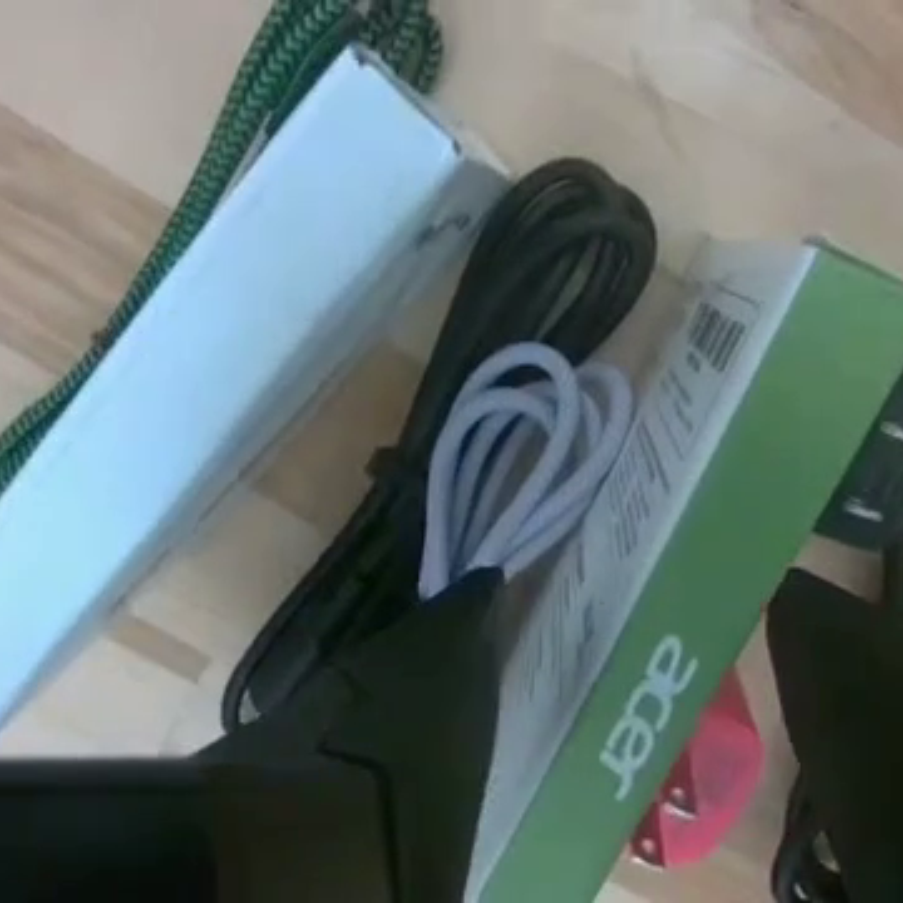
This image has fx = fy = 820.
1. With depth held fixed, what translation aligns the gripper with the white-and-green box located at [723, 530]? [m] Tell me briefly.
Move the gripper 0.008m to the right and 0.015m up.
